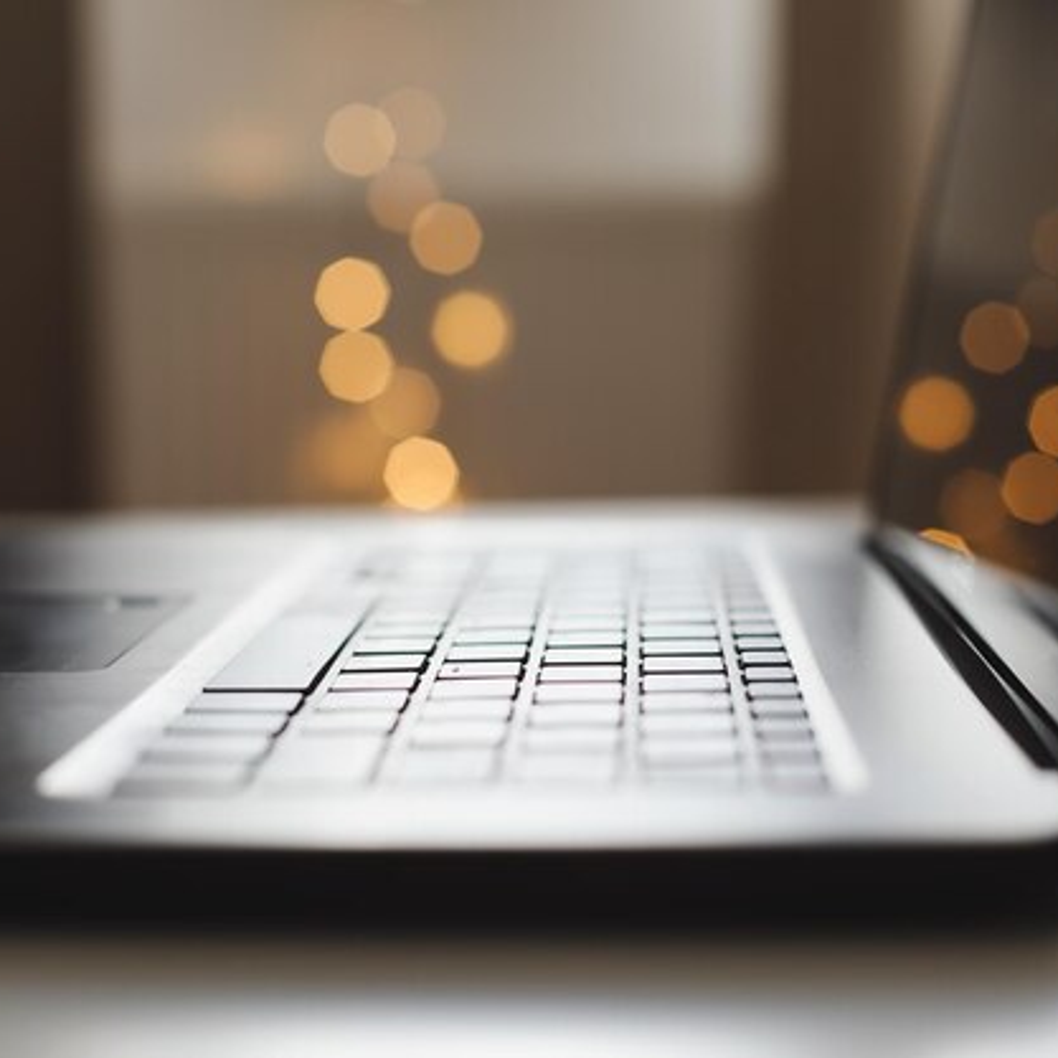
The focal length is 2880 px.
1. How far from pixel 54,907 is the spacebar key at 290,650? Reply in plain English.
Around 88 mm.
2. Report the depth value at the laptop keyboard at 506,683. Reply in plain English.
The laptop keyboard at 506,683 sits about 455 mm away.
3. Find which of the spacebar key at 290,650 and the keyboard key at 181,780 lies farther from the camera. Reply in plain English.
That's the spacebar key.
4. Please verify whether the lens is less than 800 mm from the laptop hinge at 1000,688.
yes
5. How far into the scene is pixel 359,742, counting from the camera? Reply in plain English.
I'd estimate 424 mm.
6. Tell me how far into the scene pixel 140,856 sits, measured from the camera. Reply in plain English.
The depth is 390 mm.
